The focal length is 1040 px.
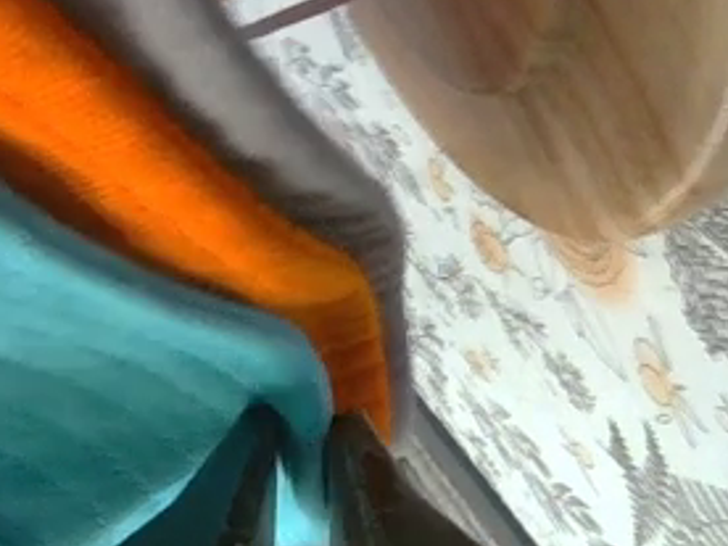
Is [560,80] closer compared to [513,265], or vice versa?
[560,80]

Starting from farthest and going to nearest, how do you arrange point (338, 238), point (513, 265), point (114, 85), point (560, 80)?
point (513, 265) > point (560, 80) > point (338, 238) > point (114, 85)

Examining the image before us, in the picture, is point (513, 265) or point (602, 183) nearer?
point (602, 183)

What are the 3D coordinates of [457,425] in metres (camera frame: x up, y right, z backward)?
(-0.061, 0.037, -0.415)

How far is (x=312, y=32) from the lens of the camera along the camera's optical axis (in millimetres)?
362

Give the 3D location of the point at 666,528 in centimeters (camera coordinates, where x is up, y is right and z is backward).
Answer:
(-6.6, 7.8, -27.0)

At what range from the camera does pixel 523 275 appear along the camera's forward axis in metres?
0.28

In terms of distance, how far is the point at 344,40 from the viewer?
0.33 meters

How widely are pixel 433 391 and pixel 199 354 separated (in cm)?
30.1

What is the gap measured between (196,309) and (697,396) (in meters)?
0.14

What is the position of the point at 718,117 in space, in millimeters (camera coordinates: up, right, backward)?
(21, 49, -144)

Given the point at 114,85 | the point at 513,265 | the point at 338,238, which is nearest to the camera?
the point at 114,85

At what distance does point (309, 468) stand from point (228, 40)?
0.06 metres

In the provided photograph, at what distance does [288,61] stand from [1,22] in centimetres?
31.2

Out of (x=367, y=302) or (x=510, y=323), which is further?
(x=510, y=323)

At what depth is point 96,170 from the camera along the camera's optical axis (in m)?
0.11

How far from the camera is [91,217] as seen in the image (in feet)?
0.38

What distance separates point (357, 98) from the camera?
0.35 m

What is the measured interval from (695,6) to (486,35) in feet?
0.16

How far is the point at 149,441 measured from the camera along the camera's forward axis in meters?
0.14

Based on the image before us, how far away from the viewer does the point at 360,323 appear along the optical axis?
0.14 meters

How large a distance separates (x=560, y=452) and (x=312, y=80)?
0.542ft

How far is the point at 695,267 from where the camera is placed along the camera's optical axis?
0.666ft
